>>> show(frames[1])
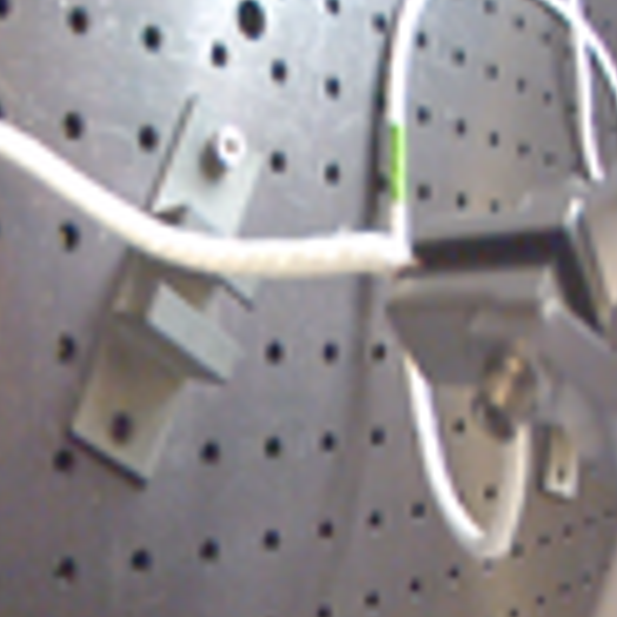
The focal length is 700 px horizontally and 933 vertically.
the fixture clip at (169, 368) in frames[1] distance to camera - 21 cm.
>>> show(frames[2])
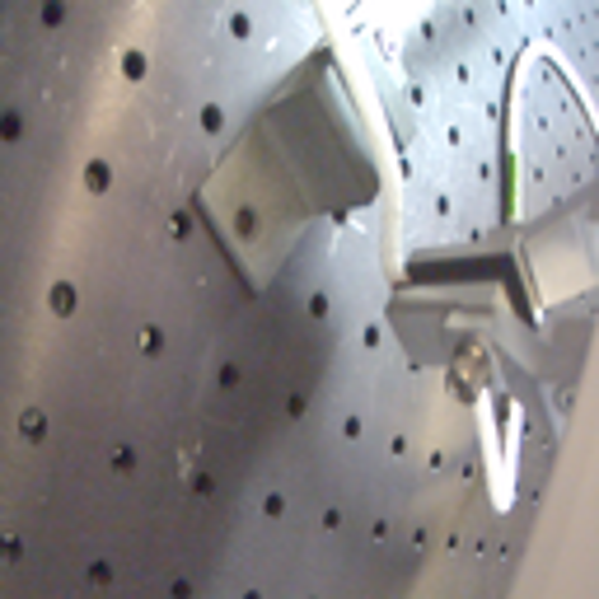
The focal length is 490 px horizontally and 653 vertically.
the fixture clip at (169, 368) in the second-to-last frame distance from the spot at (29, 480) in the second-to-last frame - 5 cm.
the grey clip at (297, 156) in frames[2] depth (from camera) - 14 cm.
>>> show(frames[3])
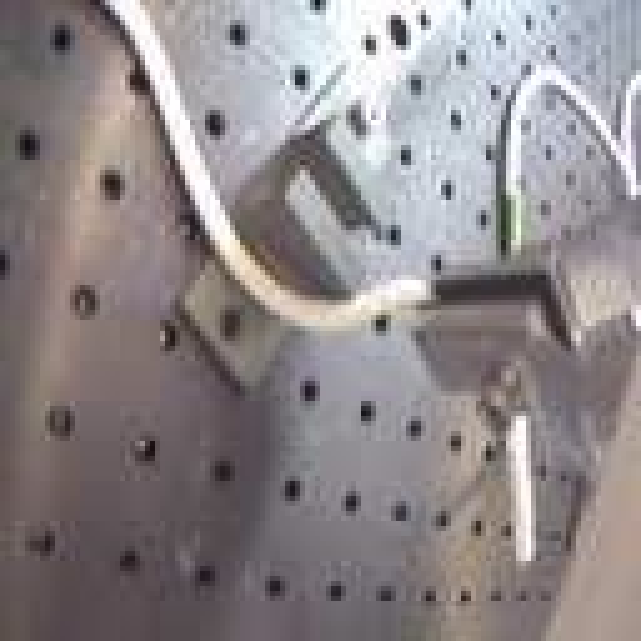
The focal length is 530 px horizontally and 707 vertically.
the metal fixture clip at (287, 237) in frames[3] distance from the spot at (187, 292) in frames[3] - 3 cm.
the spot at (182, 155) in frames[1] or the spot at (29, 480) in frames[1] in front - The spot at (29, 480) in frames[1].
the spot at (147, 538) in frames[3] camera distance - 14 cm.
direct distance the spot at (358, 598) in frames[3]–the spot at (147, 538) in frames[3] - 8 cm.
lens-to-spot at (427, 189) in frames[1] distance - 29 cm.
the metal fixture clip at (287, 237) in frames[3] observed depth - 14 cm.
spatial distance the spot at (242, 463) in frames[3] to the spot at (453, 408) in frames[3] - 10 cm.
